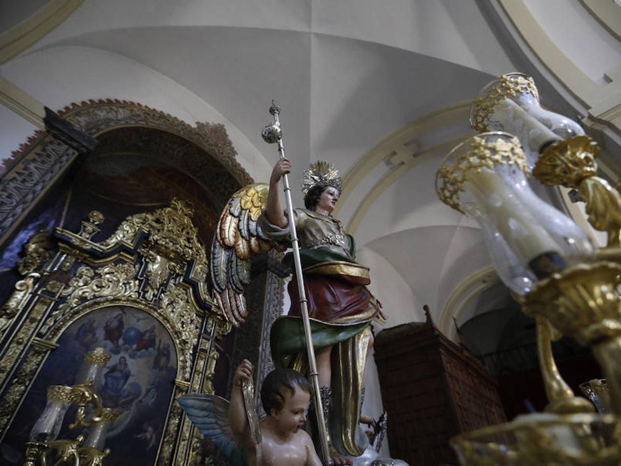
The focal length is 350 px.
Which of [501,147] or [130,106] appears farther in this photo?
[130,106]

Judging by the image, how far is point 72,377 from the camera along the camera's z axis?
2.45 m

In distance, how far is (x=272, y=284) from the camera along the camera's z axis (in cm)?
378

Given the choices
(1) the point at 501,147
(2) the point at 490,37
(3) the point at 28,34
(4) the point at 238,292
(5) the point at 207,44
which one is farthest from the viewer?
(5) the point at 207,44

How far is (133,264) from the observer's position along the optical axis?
3190 millimetres

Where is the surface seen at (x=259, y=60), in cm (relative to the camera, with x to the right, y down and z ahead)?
(-62, -207, 426)

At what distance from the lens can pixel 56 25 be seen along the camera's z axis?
3.06 metres

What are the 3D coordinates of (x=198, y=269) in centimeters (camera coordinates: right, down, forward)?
(-115, 38, 361)

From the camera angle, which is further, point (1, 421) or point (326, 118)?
point (326, 118)

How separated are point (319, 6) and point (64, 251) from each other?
3564 millimetres

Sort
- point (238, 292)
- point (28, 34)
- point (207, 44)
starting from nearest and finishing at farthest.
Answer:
point (238, 292)
point (28, 34)
point (207, 44)

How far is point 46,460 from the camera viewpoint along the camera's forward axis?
2.12m

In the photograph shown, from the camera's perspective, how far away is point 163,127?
3.58m

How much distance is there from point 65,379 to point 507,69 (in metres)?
4.47

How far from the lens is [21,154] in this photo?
2529 millimetres

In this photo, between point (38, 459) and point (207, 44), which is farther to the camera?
point (207, 44)

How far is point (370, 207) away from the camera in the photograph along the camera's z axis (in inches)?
204

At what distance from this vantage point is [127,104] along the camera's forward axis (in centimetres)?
348

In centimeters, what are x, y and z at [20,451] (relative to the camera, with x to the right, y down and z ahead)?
(-175, 132, 211)

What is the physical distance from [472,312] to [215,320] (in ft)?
21.6

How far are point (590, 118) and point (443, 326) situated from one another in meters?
5.22

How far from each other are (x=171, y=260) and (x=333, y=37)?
3.10 meters

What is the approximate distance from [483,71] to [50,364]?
4486 mm
